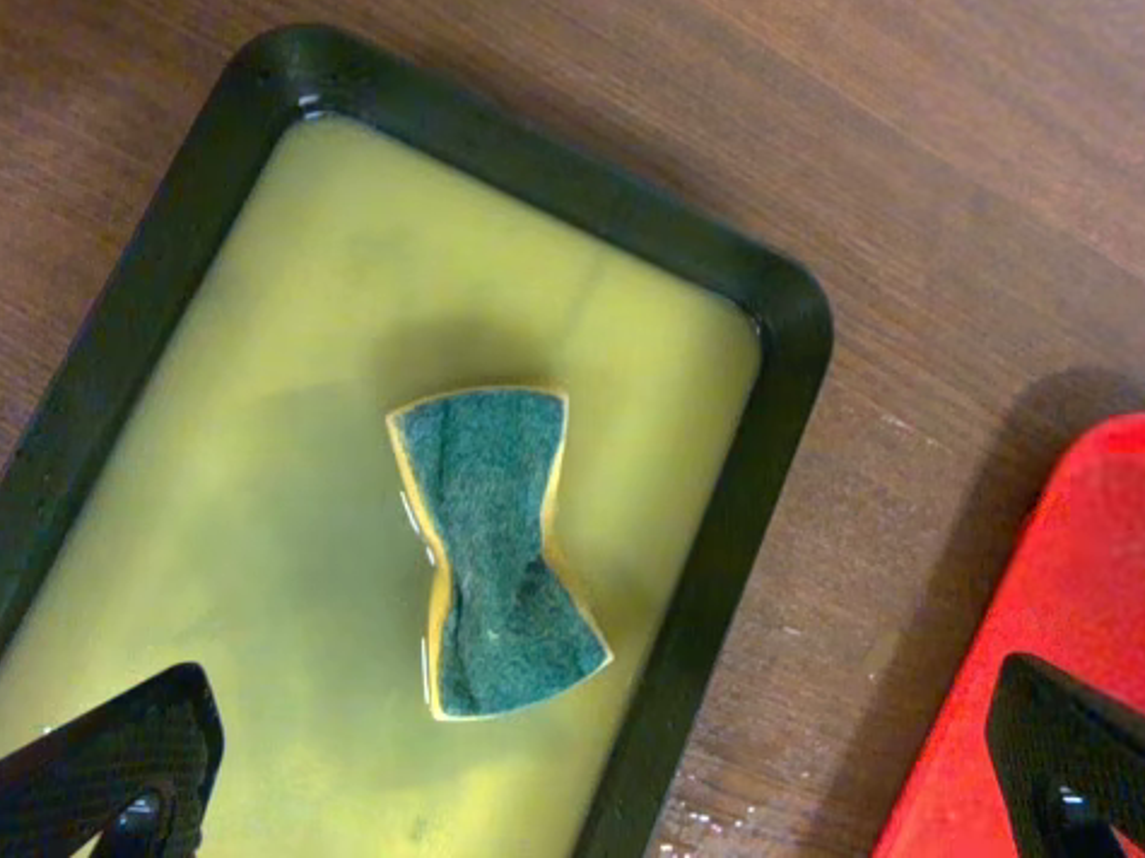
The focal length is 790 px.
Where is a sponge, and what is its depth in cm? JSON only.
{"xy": [492, 550], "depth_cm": 22.1}
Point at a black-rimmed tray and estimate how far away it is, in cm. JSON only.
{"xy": [777, 377], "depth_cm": 25.7}
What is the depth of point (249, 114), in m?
0.22
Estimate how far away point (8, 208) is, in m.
0.23
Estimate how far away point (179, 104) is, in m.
0.24
